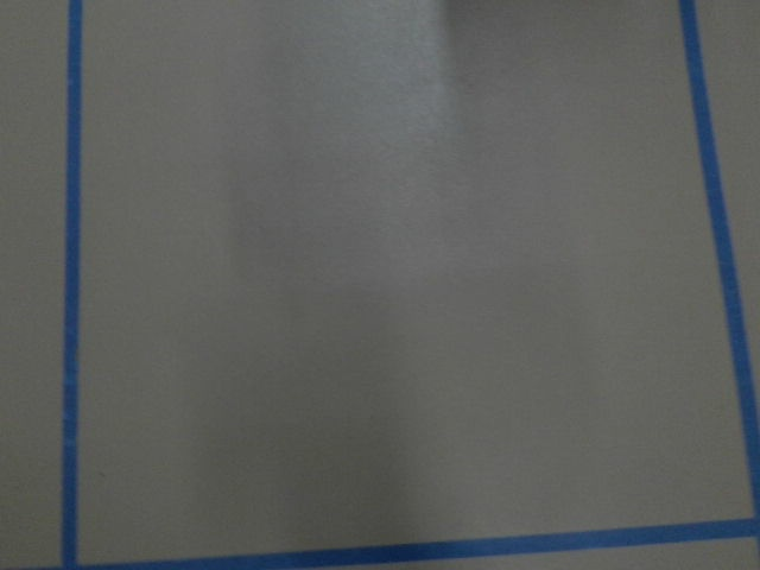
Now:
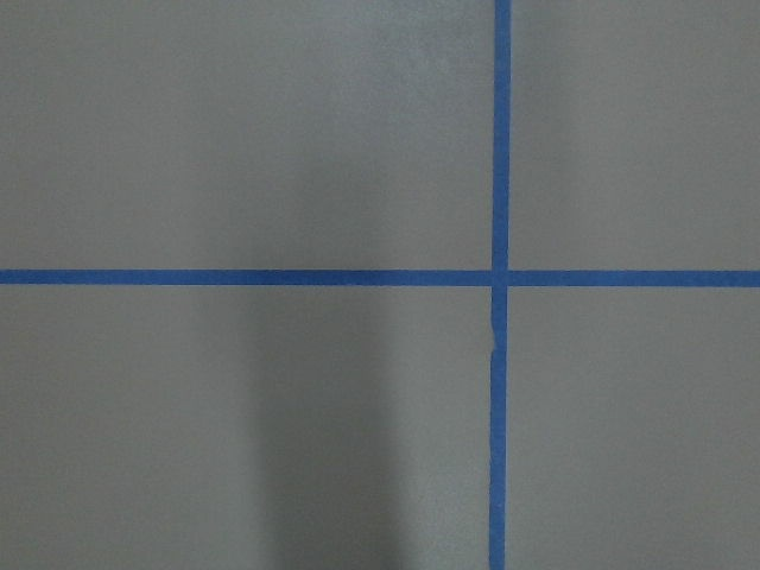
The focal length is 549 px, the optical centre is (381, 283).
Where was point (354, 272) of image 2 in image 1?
[589, 532]
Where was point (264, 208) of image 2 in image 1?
[477, 465]
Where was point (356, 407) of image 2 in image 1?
out of view
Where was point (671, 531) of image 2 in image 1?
out of view
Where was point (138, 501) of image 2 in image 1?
out of view
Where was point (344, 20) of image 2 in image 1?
[544, 256]
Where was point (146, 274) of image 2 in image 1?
[348, 552]
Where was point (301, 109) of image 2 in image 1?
[507, 353]
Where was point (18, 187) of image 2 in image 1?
[192, 458]
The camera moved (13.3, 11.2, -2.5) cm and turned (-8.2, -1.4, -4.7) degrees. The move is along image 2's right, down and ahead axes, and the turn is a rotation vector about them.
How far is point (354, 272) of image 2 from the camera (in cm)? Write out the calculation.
Same point in image 1: (589, 532)
Lens distortion: small
With the camera's turn undone = (589, 532) rotated by (8.2, 1.4, 4.7) degrees = (576, 460)
Parallax in x = 576 − 354 = 222 px
Pixels from centre = 576 − 381 = 195 px
Depth = (focal length × move right − pixels from centre × move ahead) ÷ parallax = (549 × 13.3 − 195 × (-2.5)) ÷ 222 = (7301.7 − (-487.5)) ÷ 222 = 7789.2 ÷ 222 = 35.1 cm
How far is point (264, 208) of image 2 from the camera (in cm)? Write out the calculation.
Same point in image 1: (477, 465)
Lens distortion: small
With the camera's turn undone = (477, 465) rotated by (8.2, 1.4, 4.7) degrees = (475, 389)
Parallax in x = 475 − 264 = 211 px
Pixels from centre = 475 − 381 = 94 px
Depth = (focal length × move right − pixels from centre × move ahead) ÷ parallax = (549 × 13.3 − 94 × (-2.5)) ÷ 211 = (7301.7 − (-235)) ÷ 211 = 7536.7 ÷ 211 = 35.7 cm
